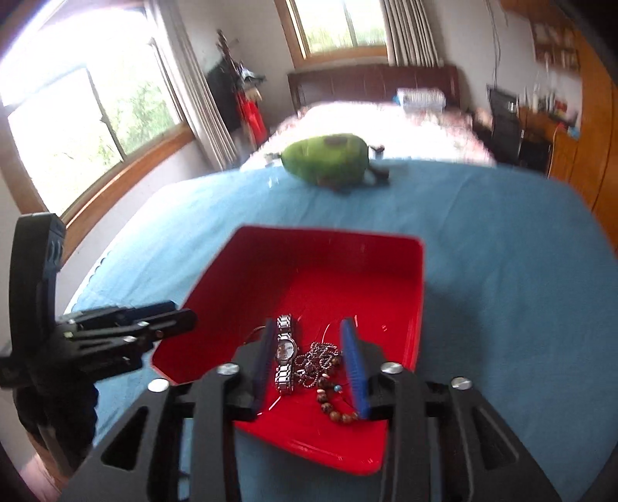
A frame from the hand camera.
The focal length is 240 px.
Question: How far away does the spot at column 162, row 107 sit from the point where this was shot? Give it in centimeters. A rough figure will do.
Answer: 136cm.

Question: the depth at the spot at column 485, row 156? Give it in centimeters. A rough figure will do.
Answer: 106cm.

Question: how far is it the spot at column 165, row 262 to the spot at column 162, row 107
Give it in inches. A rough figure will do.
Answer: 72in.

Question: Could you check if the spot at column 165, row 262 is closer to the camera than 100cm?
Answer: Yep.

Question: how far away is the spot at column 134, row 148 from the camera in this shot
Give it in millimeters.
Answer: 1234mm.

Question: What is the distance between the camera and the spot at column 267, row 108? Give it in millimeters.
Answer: 2309mm.

